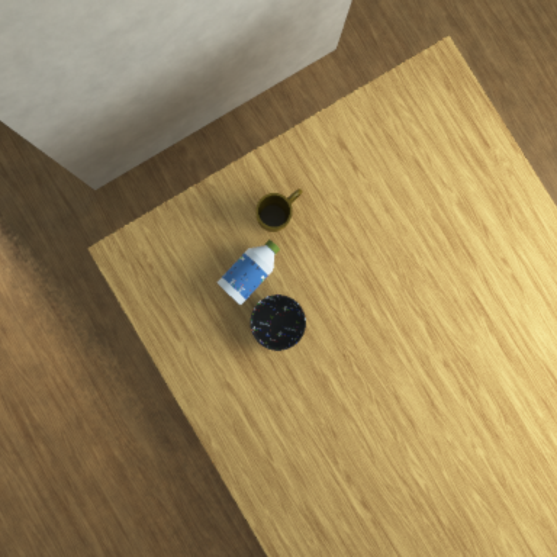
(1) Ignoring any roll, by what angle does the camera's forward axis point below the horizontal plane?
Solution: 86 degrees.
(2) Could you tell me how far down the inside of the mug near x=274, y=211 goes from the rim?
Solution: 7.9cm.
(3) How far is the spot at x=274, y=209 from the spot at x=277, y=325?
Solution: 23.8cm.
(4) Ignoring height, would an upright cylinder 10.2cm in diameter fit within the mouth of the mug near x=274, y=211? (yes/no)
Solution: No.
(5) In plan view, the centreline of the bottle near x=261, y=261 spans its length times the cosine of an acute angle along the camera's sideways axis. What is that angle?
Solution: 47 degrees.
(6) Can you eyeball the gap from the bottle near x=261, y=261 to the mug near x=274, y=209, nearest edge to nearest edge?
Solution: 1.5cm.
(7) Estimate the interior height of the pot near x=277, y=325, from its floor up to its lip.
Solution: 4.2cm.
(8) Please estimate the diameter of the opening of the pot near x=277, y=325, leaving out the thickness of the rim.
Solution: 10.6cm.
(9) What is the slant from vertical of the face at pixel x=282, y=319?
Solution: 90 degrees.
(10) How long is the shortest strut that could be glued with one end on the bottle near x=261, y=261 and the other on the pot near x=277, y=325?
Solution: 2.3cm.
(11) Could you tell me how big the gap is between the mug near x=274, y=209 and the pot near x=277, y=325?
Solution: 12.5cm.
